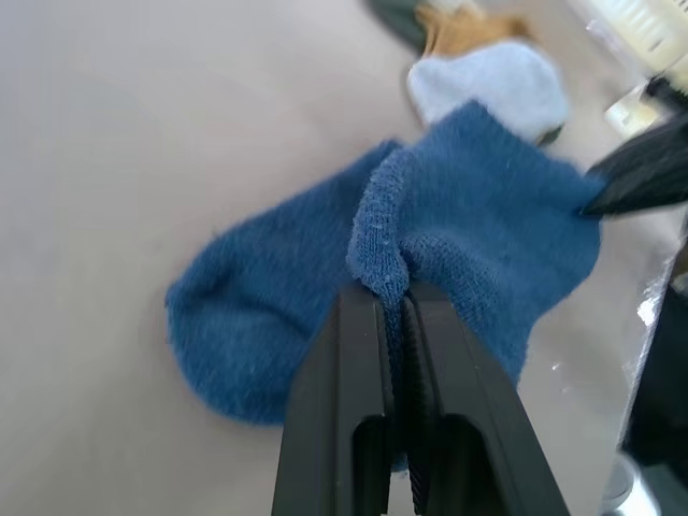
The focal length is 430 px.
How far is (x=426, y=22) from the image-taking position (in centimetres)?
30.1

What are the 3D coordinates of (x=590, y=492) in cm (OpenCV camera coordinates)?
(10.5, 9.8, 17.9)

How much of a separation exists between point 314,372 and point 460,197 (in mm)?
82

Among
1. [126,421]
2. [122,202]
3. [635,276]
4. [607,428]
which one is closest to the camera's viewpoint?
[126,421]

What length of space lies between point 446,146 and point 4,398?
140 millimetres

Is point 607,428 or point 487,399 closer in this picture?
point 487,399

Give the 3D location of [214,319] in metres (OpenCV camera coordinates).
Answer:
(-0.038, 0.017, 0.124)

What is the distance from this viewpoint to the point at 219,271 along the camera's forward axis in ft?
0.43

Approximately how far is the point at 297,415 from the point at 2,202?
0.405ft

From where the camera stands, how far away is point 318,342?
0.235 ft

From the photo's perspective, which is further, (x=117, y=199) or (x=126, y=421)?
(x=117, y=199)

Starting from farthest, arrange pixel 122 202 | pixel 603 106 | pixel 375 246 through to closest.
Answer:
pixel 603 106 > pixel 122 202 > pixel 375 246

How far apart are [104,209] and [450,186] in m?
0.11

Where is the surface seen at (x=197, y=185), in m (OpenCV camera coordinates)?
(-0.055, -0.029, 0.157)

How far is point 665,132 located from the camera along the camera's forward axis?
0.18 meters

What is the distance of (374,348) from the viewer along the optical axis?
0.07m

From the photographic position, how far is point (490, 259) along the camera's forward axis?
4.89 inches

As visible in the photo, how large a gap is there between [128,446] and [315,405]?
0.08 metres

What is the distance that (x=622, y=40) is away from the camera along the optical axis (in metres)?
0.38

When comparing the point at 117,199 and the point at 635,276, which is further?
the point at 635,276

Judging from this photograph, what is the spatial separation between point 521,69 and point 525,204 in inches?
8.33

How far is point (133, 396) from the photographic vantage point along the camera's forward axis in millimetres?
117

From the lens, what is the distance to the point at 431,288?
0.09 m
